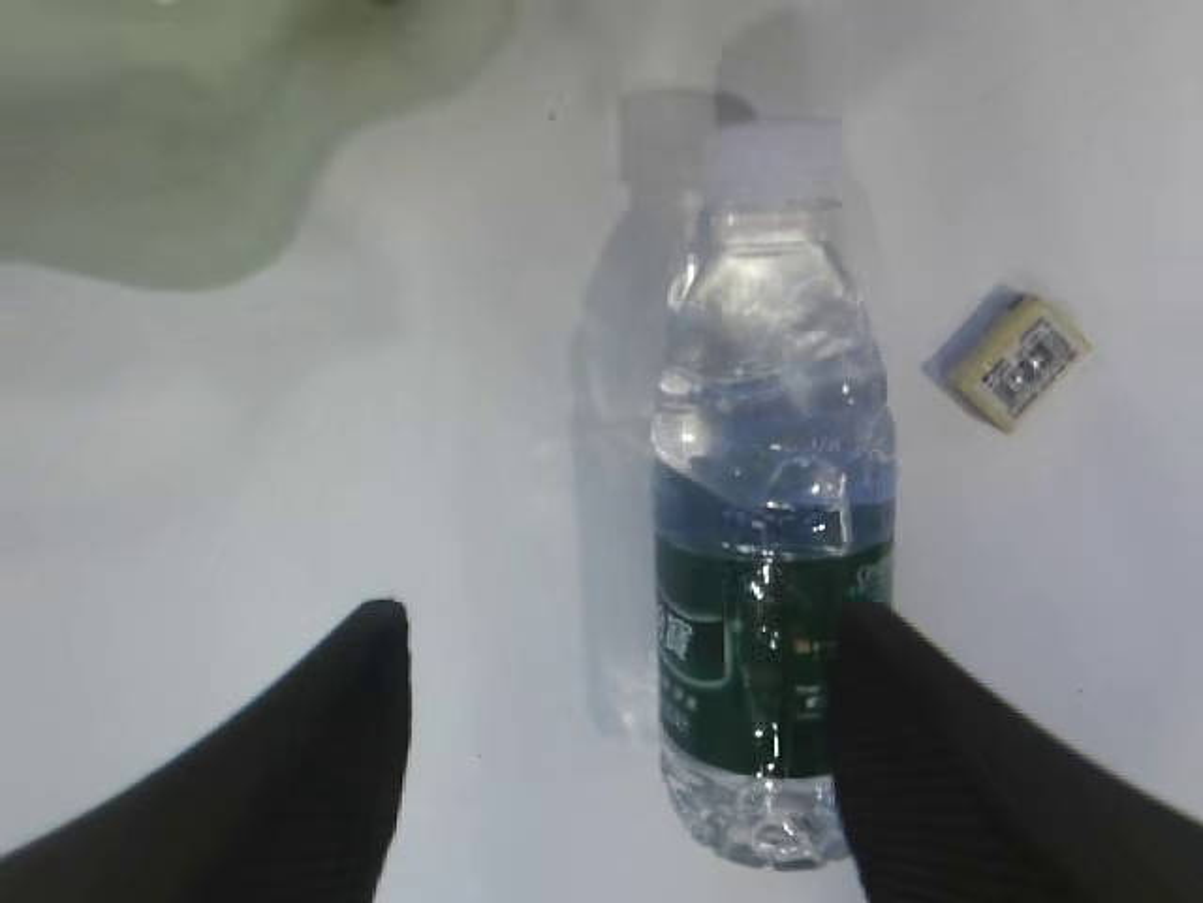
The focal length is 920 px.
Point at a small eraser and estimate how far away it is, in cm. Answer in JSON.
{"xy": [1014, 360], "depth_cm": 24.8}
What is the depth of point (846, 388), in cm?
21.1
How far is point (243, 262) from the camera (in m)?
0.242
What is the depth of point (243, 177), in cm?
23.7
